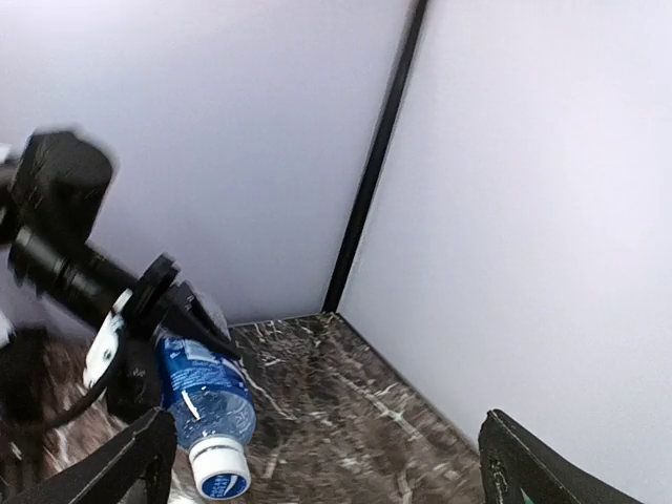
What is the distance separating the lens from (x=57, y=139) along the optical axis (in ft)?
0.578

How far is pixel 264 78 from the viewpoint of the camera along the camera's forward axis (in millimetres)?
599

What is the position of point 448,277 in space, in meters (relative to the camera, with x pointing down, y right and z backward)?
(0.051, 0.252, -0.710)

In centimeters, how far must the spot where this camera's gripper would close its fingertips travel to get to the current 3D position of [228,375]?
13.8

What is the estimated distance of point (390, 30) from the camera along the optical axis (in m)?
0.684

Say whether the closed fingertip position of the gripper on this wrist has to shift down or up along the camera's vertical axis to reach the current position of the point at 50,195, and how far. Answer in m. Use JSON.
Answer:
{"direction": "up", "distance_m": 0.087}

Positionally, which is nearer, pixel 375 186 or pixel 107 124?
pixel 107 124

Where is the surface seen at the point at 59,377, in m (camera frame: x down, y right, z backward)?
(0.213, -0.458, -0.474)

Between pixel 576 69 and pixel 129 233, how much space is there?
857 mm

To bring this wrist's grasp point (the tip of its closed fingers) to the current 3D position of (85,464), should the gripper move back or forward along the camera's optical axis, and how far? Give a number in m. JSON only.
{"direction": "back", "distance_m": 0.035}

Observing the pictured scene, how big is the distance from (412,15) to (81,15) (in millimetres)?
678

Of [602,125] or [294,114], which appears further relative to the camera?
[294,114]

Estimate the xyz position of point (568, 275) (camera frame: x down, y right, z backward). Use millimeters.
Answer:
(38, 407, -509)

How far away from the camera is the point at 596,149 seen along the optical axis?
45.8 centimetres

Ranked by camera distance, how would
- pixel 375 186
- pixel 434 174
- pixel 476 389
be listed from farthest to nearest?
pixel 375 186 > pixel 434 174 > pixel 476 389

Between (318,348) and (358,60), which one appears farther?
(318,348)

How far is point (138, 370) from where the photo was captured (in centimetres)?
16.8

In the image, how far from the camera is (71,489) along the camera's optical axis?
4.9cm

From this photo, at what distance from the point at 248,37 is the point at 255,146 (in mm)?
209

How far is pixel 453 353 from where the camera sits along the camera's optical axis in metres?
0.695

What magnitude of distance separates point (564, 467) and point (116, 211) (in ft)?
2.204

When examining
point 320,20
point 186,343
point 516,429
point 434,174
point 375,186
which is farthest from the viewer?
point 375,186

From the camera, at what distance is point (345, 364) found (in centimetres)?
76.5

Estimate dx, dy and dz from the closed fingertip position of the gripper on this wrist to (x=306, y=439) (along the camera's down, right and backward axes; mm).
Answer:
(263, -34, -459)

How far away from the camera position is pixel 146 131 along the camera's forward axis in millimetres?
531

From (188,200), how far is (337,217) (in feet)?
1.208

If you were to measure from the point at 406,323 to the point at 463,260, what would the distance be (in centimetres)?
20.6
